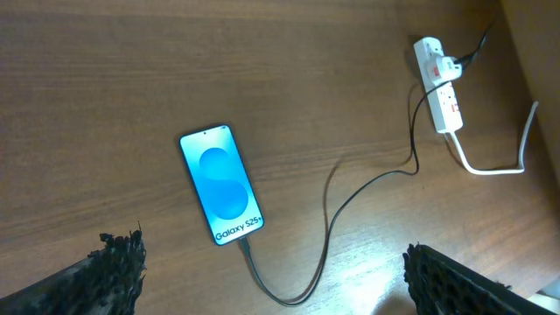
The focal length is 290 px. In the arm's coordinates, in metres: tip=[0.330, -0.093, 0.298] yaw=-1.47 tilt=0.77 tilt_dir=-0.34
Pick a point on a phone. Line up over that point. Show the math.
Phone: at (208, 147)
Where the gripper would land: (189, 230)
Error right in the image ≈ 0.017 m
Error up in the image ≈ 0.114 m
Image right, in the arm's axes = (cos(yaw), sin(yaw)) = (cos(-1.47), sin(-1.47)) = (0.101, -0.995)
Image up, in the arm's axes = (-sin(yaw), cos(yaw)) = (0.995, 0.101)
Move = error right · image right + error up · image up = 0.017 · (0.101, -0.995) + 0.114 · (0.995, 0.101) = (0.115, -0.005) m
Target = tip + move = (0.330, -0.093) + (0.115, -0.005) = (0.445, -0.098) m
Distance to move = √(0.115² + (-0.005)²) = 0.115 m
Already lined up (within 0.02 m)? 0.115 ≥ 0.02, so no
